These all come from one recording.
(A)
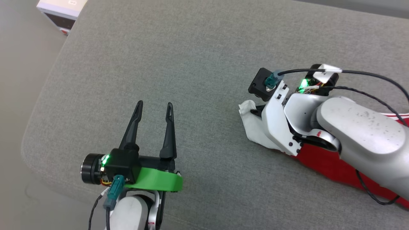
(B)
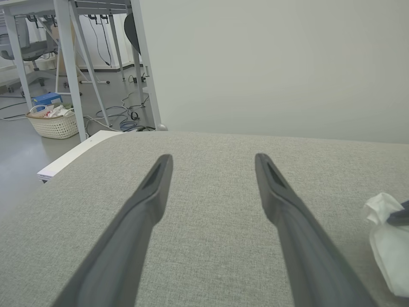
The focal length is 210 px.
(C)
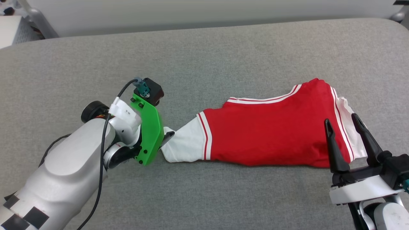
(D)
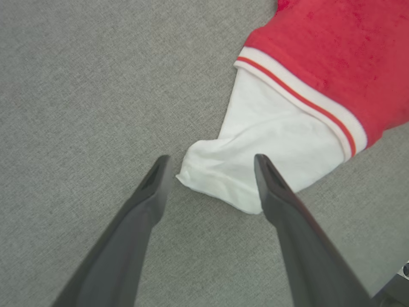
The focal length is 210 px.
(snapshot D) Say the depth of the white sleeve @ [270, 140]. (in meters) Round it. ~0.15 m
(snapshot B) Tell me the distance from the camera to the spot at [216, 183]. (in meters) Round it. ~0.30 m
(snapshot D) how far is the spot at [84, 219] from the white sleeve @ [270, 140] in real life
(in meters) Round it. ~0.15 m
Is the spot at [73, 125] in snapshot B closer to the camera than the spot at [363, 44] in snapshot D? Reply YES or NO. NO
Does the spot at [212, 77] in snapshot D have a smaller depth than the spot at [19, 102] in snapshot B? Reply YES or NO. YES
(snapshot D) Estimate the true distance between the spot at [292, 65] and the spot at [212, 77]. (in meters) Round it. ~0.06 m
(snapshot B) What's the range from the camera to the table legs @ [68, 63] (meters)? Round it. ~0.93 m
